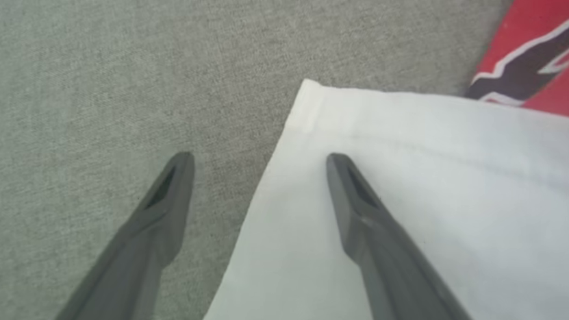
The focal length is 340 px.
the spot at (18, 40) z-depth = 14.1 cm
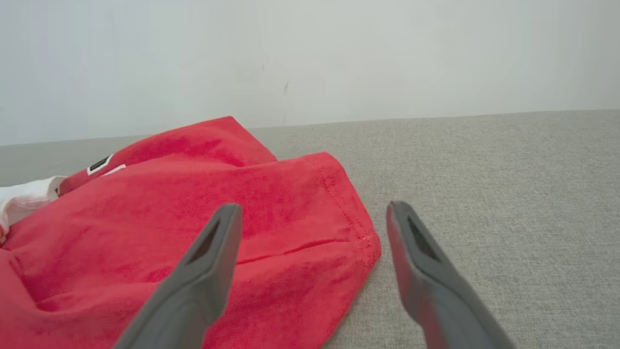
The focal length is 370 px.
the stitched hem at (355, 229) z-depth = 23.0 cm
